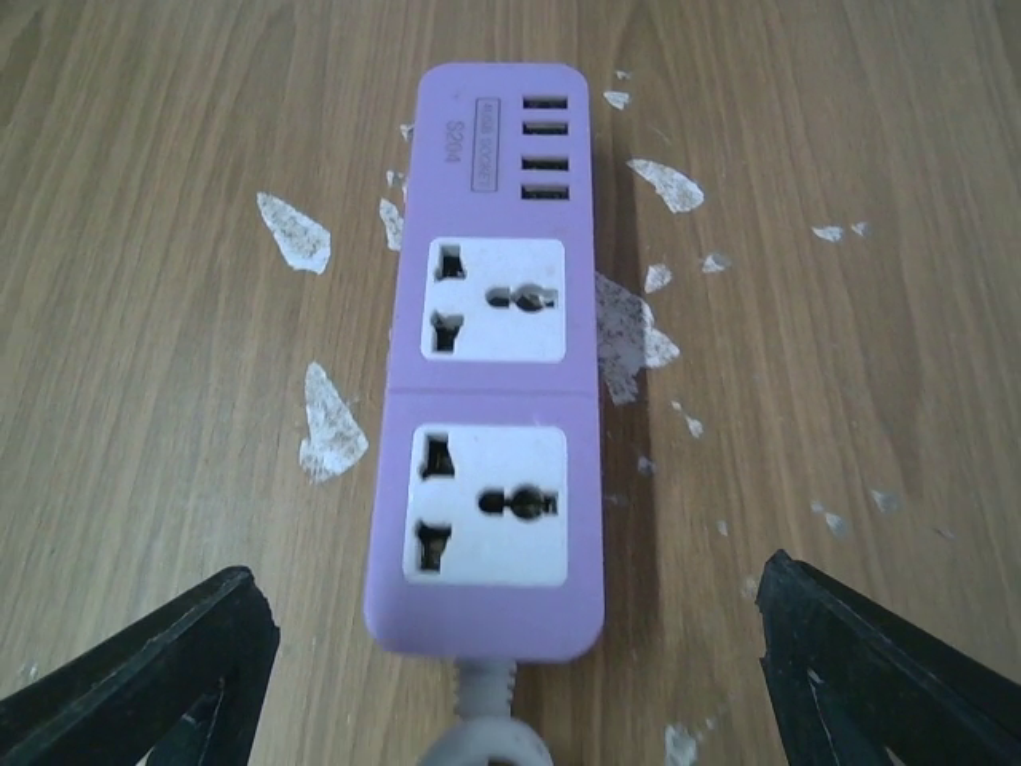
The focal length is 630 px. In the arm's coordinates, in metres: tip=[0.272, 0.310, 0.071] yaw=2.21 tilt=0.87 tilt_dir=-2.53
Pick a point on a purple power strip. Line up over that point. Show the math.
Purple power strip: pixel (487, 517)
Where the gripper would land: (512, 612)
Error right in the image ≈ -0.005 m
Error up in the image ≈ 0.019 m
Image right, in the arm's axes = (cos(yaw), sin(yaw)) = (cos(2.21), sin(2.21)) = (-0.597, 0.803)
Image up, in the arm's axes = (-sin(yaw), cos(yaw)) = (-0.803, -0.597)
Move = error right * image right + error up * image up = -0.005 * (-0.597, 0.803) + 0.019 * (-0.803, -0.597) = (-0.012, -0.015) m
Goal = tip + move = (0.272, 0.310) + (-0.012, -0.015) = (0.260, 0.295) m
Distance to move = sqrt((-0.012)^2 + (-0.015)^2) = 0.019 m
Lined up before moving (within 0.02 m)? 0.019 < 0.02, so yes
